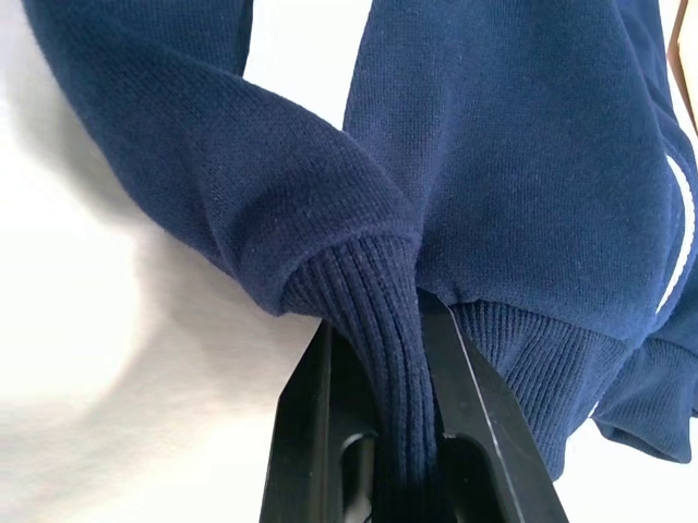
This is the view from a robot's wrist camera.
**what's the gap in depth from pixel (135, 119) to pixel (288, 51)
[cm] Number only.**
2.9

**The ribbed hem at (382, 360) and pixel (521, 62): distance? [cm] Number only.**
9.5

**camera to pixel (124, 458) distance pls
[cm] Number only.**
8.9

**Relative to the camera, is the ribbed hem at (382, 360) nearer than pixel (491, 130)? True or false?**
True.

